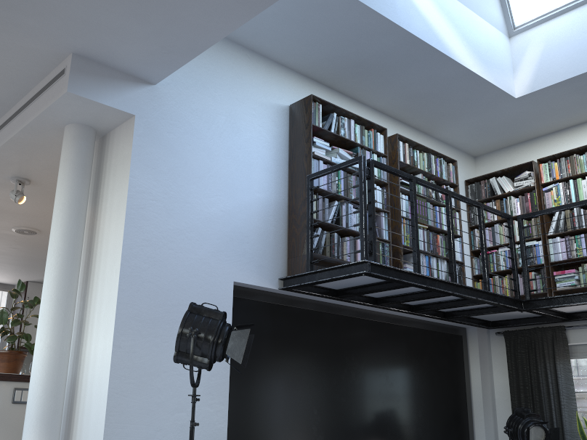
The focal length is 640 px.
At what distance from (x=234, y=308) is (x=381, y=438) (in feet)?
6.57

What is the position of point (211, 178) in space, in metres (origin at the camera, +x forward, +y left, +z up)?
(5.08, 0.65, 0.33)

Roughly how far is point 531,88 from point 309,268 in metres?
3.07

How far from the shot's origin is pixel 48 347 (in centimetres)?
436

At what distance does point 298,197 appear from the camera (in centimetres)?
551

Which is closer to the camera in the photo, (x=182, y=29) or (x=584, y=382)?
(x=182, y=29)

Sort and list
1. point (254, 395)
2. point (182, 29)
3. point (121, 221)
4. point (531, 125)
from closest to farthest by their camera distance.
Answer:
point (182, 29) → point (121, 221) → point (254, 395) → point (531, 125)

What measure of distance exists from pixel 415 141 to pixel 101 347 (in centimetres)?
382

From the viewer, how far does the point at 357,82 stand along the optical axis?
6230 millimetres

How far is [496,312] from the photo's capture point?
631cm

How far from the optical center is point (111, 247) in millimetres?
4538

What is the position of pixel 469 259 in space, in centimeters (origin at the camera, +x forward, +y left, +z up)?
(740, -200, -45)

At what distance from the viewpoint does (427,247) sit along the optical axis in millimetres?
6403

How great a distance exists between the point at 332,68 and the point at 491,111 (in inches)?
75.4

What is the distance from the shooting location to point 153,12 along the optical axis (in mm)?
4009

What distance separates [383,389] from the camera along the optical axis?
6112 millimetres

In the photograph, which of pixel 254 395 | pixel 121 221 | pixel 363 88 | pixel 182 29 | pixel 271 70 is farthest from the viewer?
pixel 363 88

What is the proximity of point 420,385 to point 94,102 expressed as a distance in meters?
4.16

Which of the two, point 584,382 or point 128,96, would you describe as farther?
point 584,382

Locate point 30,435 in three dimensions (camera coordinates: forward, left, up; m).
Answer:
(4.20, 1.72, -1.41)

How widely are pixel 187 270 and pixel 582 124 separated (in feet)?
15.6

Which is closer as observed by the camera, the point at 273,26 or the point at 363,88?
the point at 273,26

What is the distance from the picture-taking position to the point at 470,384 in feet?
23.4
